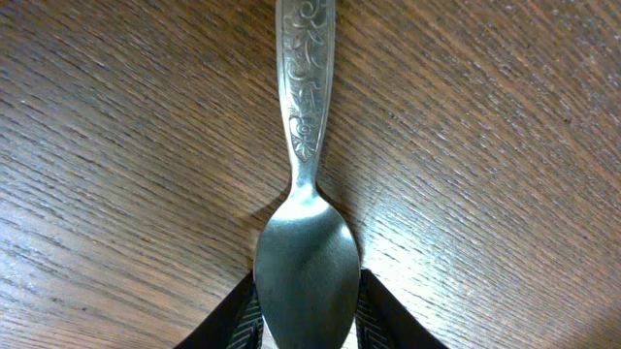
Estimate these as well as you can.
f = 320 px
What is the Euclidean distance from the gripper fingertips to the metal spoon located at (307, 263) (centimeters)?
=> 1.4 cm
